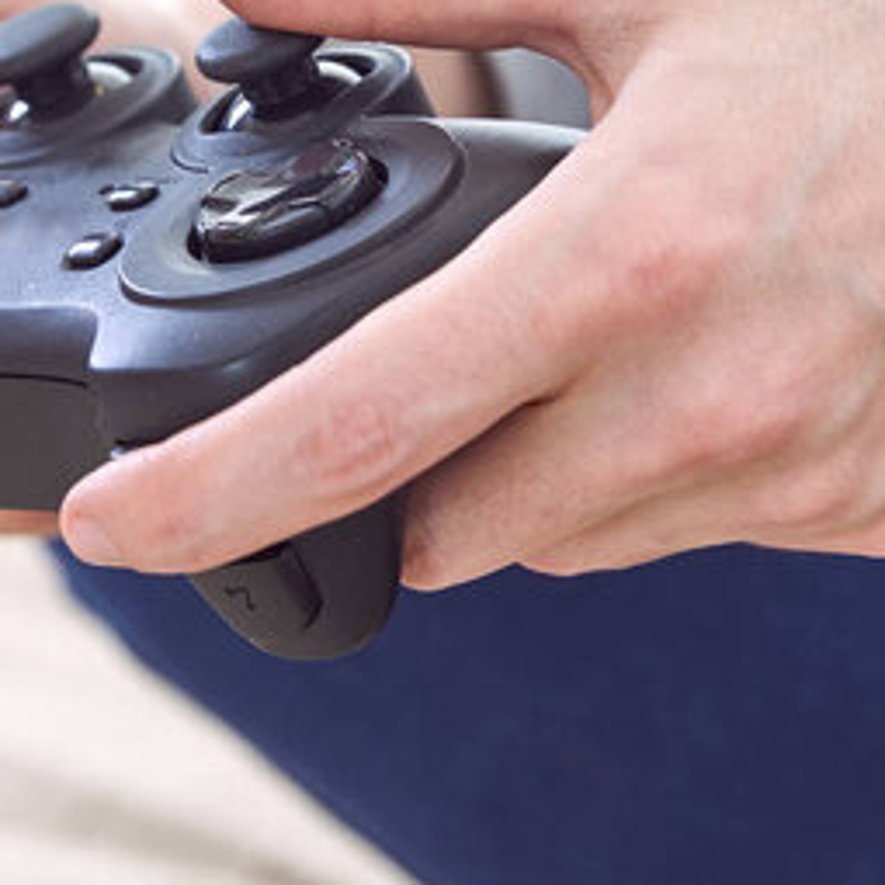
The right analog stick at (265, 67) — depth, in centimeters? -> Approximately 48.1cm.
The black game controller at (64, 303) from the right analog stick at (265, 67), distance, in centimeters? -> approx 4.3cm
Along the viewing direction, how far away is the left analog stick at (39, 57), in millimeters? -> Estimated at 514mm.
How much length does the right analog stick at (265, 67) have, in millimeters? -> I make the right analog stick at (265, 67) about 19mm.
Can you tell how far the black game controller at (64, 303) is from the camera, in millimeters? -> Roughly 469mm.
